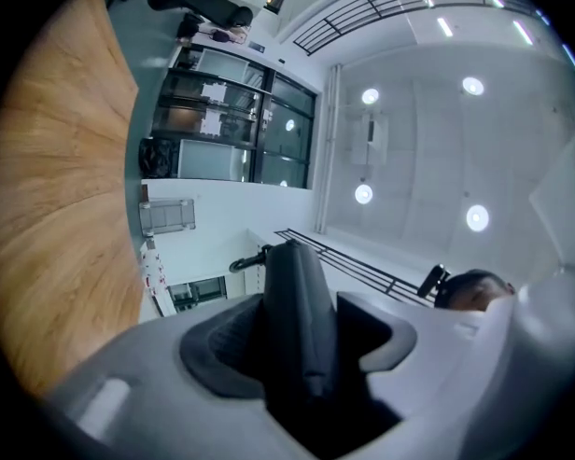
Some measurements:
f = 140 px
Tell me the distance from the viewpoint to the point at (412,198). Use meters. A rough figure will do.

I'd say 2.92 meters.

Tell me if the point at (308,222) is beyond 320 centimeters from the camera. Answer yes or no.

yes

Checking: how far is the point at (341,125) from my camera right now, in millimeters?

Approximately 3686 millimeters.

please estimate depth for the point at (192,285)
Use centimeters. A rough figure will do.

It's 311 centimeters away.

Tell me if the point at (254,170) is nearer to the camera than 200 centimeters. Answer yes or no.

no

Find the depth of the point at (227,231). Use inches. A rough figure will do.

Estimated at 120 inches.

